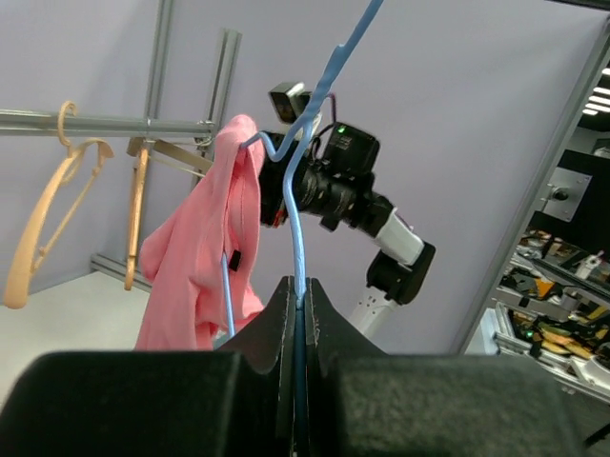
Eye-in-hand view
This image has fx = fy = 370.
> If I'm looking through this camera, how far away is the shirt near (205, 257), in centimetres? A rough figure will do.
36cm
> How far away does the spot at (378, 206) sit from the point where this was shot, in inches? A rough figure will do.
20in
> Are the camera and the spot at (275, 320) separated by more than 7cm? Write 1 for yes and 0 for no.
1
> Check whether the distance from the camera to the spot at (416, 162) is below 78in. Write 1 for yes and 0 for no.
1
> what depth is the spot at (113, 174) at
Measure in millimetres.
1078mm
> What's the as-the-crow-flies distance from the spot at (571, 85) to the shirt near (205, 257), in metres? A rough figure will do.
0.81m
